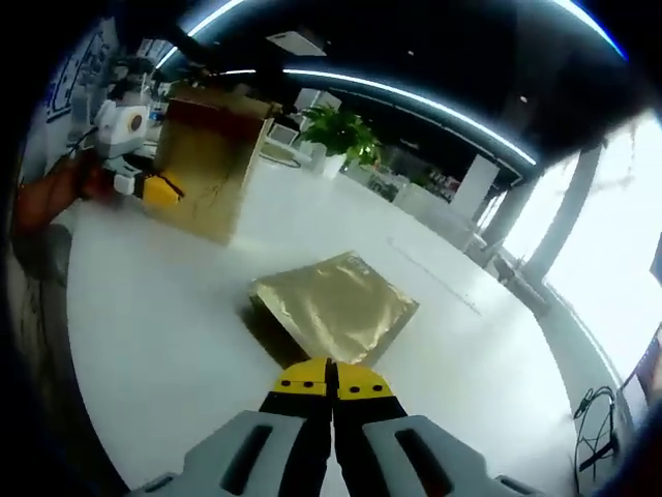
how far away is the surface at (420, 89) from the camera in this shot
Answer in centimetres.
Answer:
~279.9 cm
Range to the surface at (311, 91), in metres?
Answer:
~4.273 m
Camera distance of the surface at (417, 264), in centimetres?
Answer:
~49.0 cm
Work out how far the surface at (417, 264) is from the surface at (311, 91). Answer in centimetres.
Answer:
~558.7 cm
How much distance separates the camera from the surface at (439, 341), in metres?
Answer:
~0.268 m
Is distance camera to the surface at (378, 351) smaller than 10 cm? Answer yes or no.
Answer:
No
